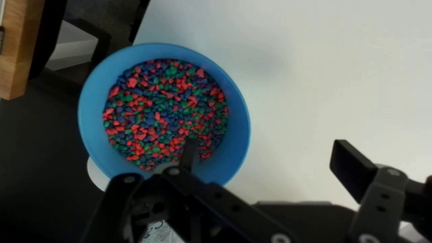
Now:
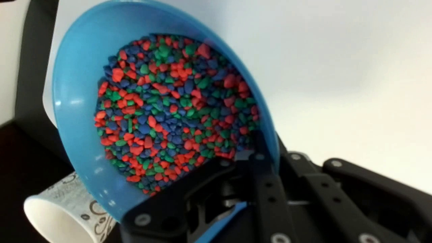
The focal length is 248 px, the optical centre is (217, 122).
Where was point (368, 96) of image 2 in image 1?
[381, 104]
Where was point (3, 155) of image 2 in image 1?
out of view
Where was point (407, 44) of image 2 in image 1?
[398, 68]
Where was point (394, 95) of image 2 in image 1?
[396, 100]
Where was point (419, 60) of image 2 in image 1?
[406, 77]
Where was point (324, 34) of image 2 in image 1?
[348, 70]
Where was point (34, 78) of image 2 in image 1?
[17, 153]
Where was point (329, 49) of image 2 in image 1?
[352, 78]
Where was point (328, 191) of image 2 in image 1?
on the gripper
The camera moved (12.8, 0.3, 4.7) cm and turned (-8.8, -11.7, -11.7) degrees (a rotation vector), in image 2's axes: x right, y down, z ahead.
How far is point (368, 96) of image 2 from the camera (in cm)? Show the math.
Match in image 1: (381, 104)
Lens distortion: small
With the camera's turn undone = (381, 104) rotated by (8.8, 11.7, 11.7) degrees = (474, 105)
Disparity in x = 474 - 368 = 106 px
Pixels from centre = 474 - 217 = 257 px
Depth = (focal length * move right - pixels from centre * move ahead) / disparity = (248 * 12.8 - 257 * 4.7) / 106 = (3174.4 - 1207.9) / 106 = 1966.5 / 106 = 18.6 cm
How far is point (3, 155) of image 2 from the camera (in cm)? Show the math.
Match in image 1: out of view, so can't triangulate
Depth: about 71.3 cm
